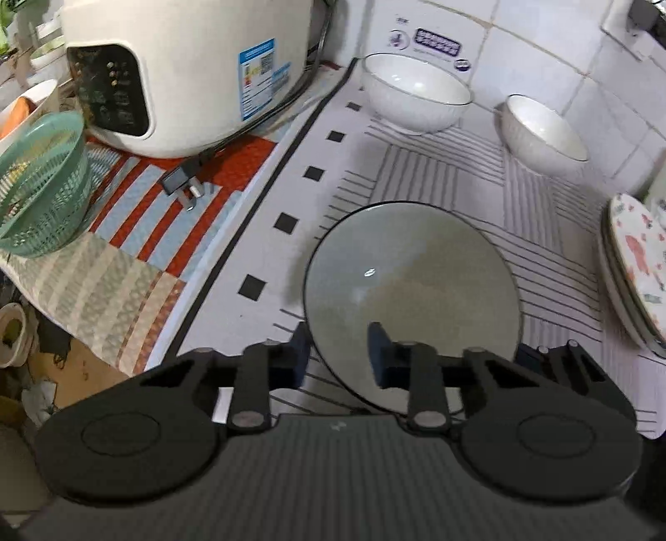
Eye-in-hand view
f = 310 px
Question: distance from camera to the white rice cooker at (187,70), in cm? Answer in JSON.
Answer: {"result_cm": 17.0}

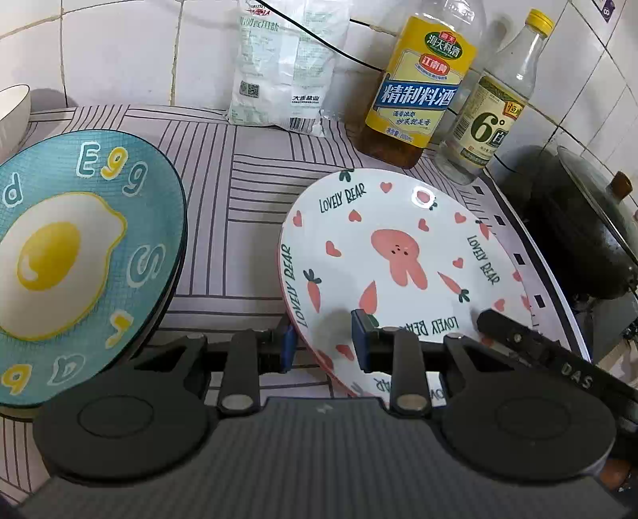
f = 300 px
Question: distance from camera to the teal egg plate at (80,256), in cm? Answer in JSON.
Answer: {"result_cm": 13.5}

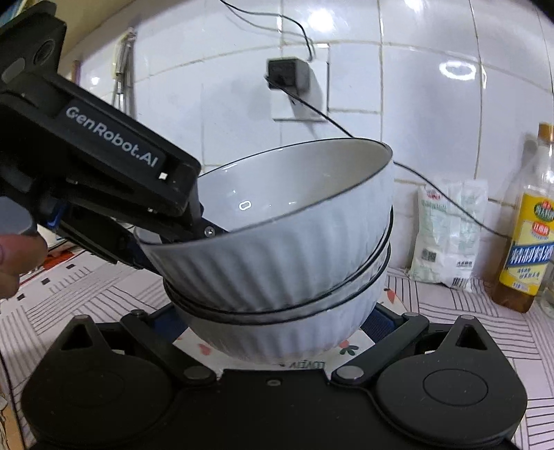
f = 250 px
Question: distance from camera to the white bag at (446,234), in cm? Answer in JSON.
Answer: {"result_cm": 27.7}

